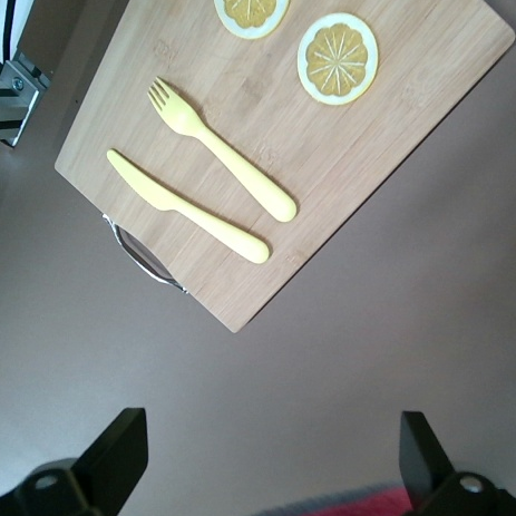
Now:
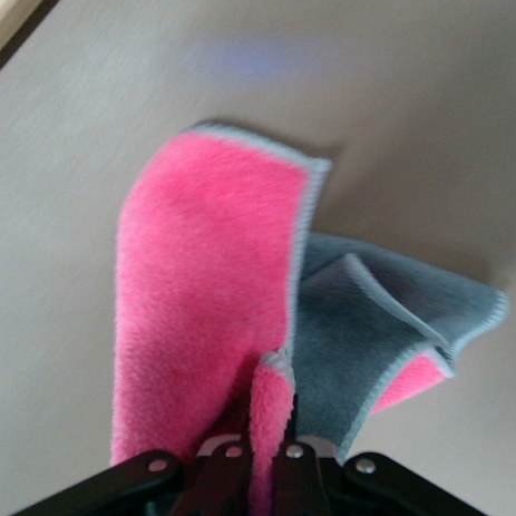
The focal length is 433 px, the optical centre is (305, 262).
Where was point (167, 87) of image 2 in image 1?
[381, 256]
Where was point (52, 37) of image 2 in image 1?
[338, 241]
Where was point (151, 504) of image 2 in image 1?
on the gripper
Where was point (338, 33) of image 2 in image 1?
[456, 230]
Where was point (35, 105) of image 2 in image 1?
[329, 265]
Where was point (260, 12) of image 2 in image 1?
[420, 226]
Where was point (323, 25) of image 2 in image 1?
[449, 228]
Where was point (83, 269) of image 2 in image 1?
[342, 331]
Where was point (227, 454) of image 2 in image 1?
on the gripper
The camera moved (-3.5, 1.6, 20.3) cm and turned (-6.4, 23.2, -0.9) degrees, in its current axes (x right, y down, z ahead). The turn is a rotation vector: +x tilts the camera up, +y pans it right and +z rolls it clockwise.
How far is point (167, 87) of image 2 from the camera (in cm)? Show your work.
In image 1: (381, 256)
Lens distortion: small
Corrected for the turn = (381, 256) rotated by (6.4, -23.2, 0.9) degrees = (203, 206)
Shift in y = 206 - 87 = 119 px
Pixels from centre = 206 - 262 = -56 px
Depth = (focal length · move down - pixels from centre · move ahead) / shift = (433 · 1.6 - (-56) · 20.3) / 119 = (692.8 - (-1136.8)) / 119 = 1829.6 / 119 = 15.4 cm
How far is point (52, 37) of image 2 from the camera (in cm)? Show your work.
In image 1: (338, 241)
Lens distortion: small
Corrected for the turn = (338, 241) rotated by (6.4, -23.2, 0.9) degrees = (157, 188)
Shift in y = 188 - 37 = 151 px
Pixels from centre = 188 - 262 = -74 px
Depth = (focal length · move down - pixels from centre · move ahead) / shift = (433 · 1.6 - (-74) · 20.3) / 151 = (692.8 - (-1502.2)) / 151 = 2195 / 151 = 14.5 cm
